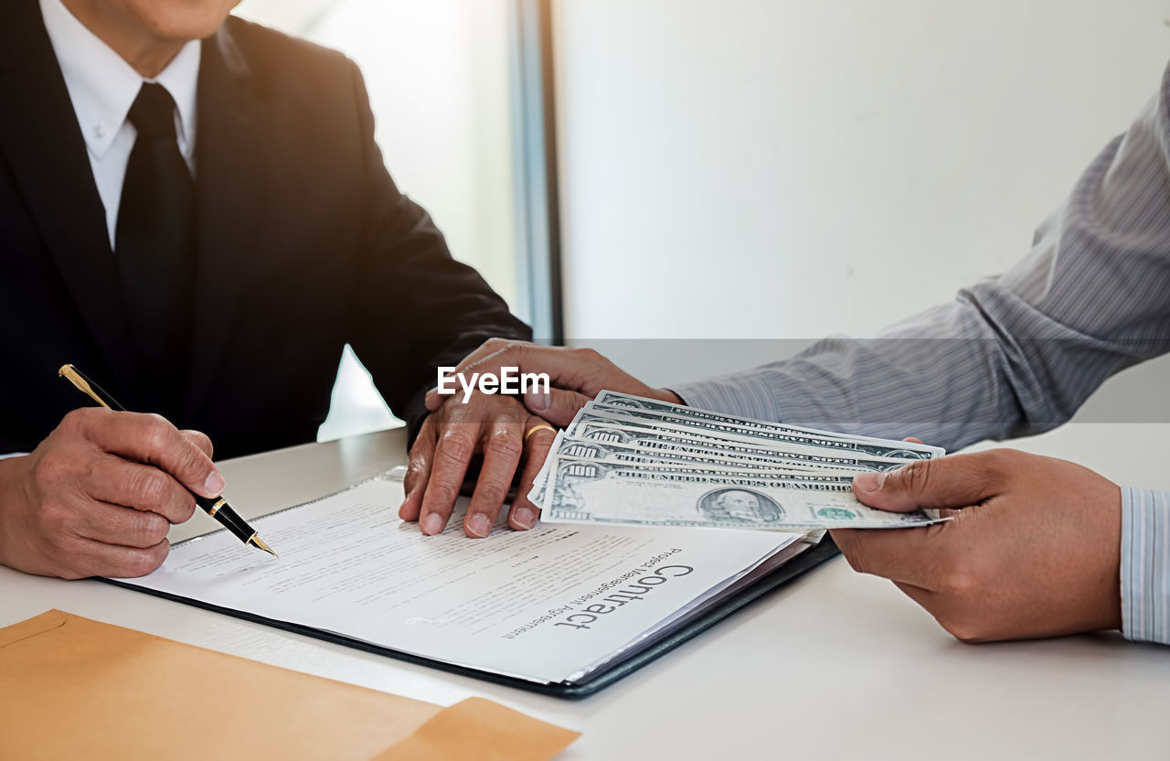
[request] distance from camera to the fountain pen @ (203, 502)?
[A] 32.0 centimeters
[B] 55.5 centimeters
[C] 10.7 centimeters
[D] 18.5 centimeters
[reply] [B]
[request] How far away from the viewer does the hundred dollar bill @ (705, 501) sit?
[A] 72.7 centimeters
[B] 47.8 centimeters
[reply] [B]
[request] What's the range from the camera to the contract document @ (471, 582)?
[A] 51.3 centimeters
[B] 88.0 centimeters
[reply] [A]
